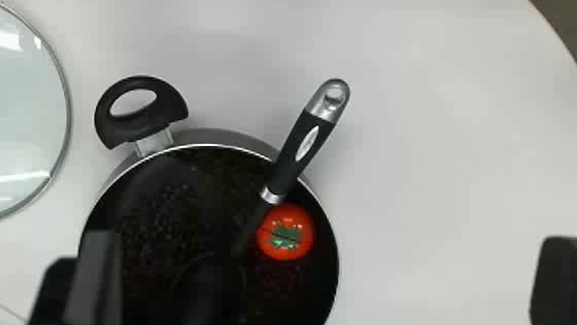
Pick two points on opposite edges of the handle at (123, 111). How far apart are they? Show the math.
Physical span ≈ 8.0 cm
Edge pixels: (94, 123), (177, 91)
Span in the image = √((177 − 94)² + (123 − 91)²) = 89 px
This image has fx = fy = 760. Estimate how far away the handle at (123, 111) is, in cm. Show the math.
Depth = focal length × physical span / span in the image = 760 × 8.0 / 89 = 68.3 cm
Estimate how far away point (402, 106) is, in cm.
76.3
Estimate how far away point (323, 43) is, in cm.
75.2
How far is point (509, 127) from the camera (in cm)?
76.0
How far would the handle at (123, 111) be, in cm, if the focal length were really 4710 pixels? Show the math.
Depth = focal length × physical span / span in the image = 4710 × 8.0 / 89 = 423.4 cm
